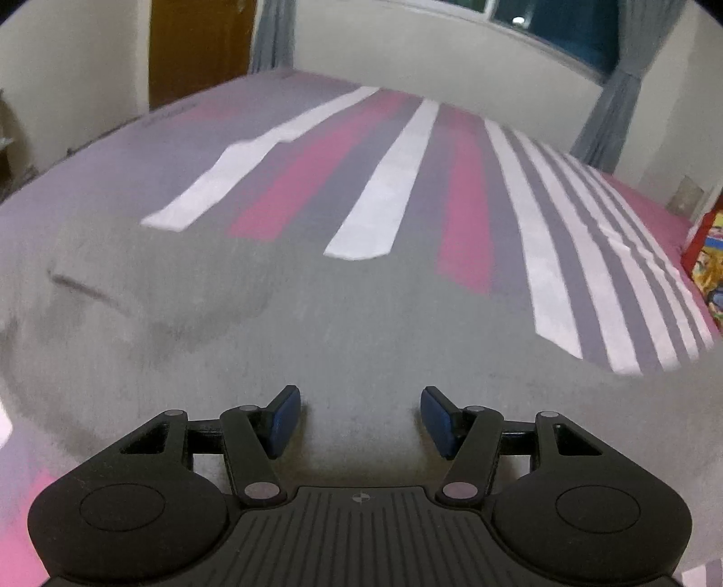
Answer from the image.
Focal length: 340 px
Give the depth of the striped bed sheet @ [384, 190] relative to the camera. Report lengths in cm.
Around 39.5 cm.

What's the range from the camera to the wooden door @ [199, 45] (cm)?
The camera is 138.5 cm from the wooden door @ [199, 45].

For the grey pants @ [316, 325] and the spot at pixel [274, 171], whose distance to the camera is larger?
the spot at pixel [274, 171]

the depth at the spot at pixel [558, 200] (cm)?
Maybe 54.2 cm.

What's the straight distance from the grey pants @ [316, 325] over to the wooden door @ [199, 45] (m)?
Roughly 2.222 m in a straight line.

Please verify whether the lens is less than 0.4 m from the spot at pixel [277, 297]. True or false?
True.

